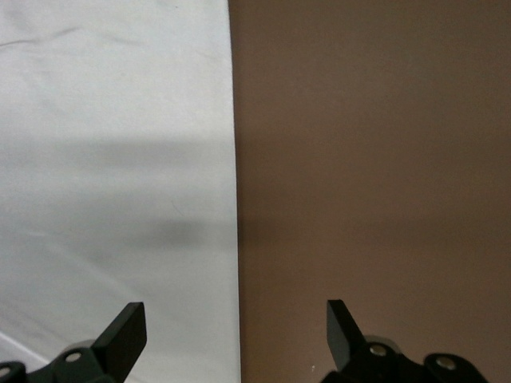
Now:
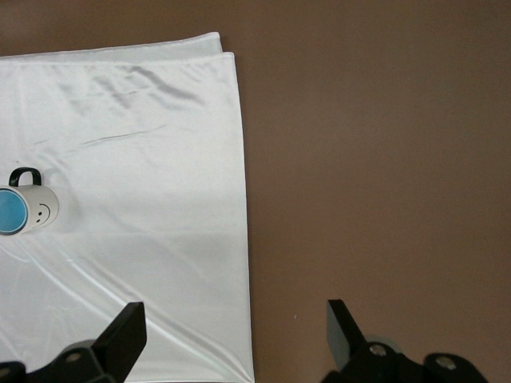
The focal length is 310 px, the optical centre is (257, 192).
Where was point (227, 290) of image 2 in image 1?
[202, 331]
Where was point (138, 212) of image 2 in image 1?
[37, 201]
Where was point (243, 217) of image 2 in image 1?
[230, 214]
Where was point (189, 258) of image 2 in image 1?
[135, 280]
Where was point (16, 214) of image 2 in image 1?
out of view
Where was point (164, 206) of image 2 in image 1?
[85, 190]
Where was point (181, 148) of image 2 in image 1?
[110, 80]
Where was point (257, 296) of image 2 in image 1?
[252, 341]
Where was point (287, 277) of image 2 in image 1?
[303, 313]
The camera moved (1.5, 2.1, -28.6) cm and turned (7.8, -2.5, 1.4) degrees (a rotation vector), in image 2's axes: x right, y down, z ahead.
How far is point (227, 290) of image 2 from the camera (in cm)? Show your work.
In image 1: (202, 331)
Lens distortion: small
Corrected for the turn = (202, 331) rotated by (-7.8, 2.5, -1.4) degrees = (216, 385)
Parallax in y = 385 − 290 = 95 px
Pixels from centre = 385 − 192 = 193 px
Depth = (focal length × move down − pixels from centre × move ahead) / parallax = (310 × 2.1 − 193 × (-28.6)) / 95 = (651 − (-5519.8)) / 95 = 6170.8 / 95 = 65.0 cm
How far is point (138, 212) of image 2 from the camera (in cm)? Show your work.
In image 1: (37, 201)
Lens distortion: small
Corrected for the turn = (37, 201) rotated by (-7.8, 2.5, -1.4) degrees = (55, 248)
Parallax in x = 55 − 138 = -83 px
Pixels from centre = 55 − 257 = -202 px
Depth = (focal length × move right − pixels from centre × move ahead) / parallax = (310 × 1.5 − (-202) × (-28.6)) / (-83) = (465 − 5777.2) / (-83) = -5312.2 / (-83) = 64.0 cm
